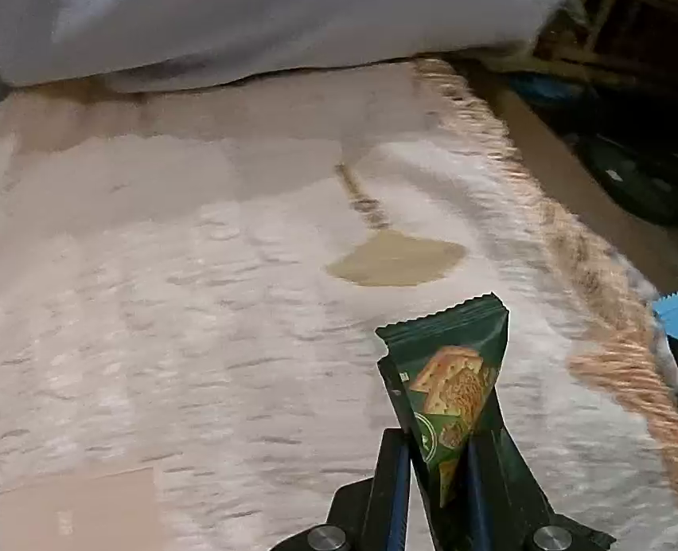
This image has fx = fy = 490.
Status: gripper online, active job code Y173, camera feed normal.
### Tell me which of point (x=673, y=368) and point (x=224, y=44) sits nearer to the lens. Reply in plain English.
Point (x=673, y=368) is nearer the lens.

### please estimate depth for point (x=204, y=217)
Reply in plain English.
It's roughly 289mm from the lens.

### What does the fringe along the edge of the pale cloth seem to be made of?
It seems to be made of loose thread or yarn.

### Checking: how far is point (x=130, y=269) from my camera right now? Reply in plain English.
271mm.

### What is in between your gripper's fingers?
A green snack packet

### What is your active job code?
My active job code is Y173.

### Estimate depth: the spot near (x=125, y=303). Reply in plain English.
About 257mm.

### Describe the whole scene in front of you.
A pale, textured cloth with a tan fringed edge fills most of the view, and a dark green packet with a picture of crackers is held up in front of it. An olive, broom-shaped figure is seen on the cloth, with a flat tan piece at the lower left. Greyish fabric runs along the top, and dark objects sit beyond the cloth on the right.

